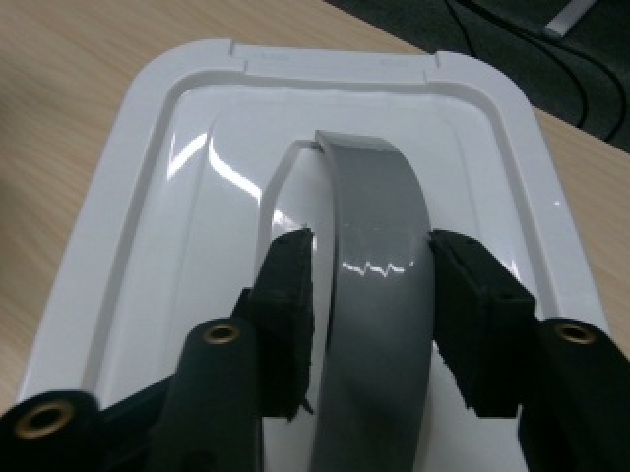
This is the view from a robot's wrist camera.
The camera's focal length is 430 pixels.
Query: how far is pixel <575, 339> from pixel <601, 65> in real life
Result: About 169.5 centimetres, straight-line.
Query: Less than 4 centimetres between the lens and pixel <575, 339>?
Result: no
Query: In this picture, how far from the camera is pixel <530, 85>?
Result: The depth is 131.7 centimetres.
